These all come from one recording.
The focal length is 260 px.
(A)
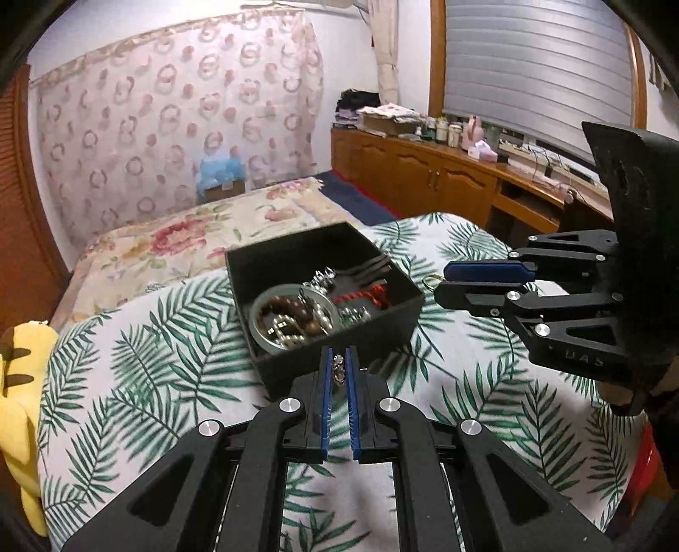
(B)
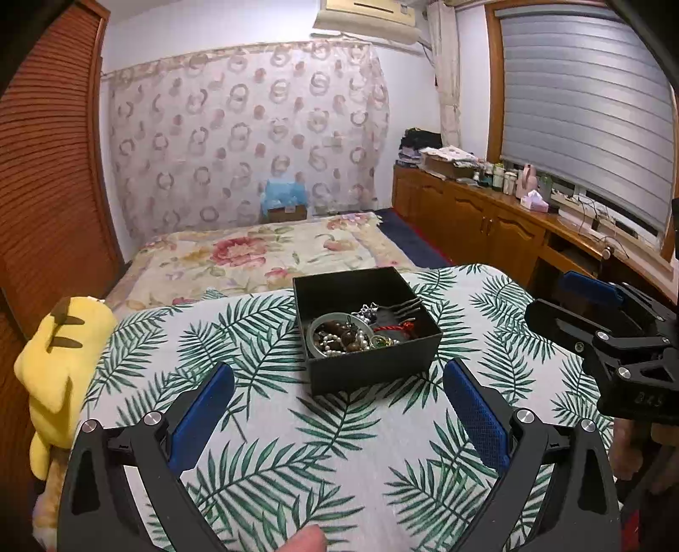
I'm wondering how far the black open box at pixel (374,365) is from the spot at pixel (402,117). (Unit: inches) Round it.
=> 93 in
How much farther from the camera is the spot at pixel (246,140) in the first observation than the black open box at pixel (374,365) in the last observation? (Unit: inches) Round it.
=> 57 in
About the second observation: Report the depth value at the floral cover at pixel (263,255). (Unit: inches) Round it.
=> 43 in
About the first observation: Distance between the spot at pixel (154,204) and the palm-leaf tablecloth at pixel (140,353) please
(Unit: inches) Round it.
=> 76 in
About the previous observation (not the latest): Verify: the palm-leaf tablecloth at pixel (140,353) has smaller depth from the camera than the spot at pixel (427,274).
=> yep
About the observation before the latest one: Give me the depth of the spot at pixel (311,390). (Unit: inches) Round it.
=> 4 in
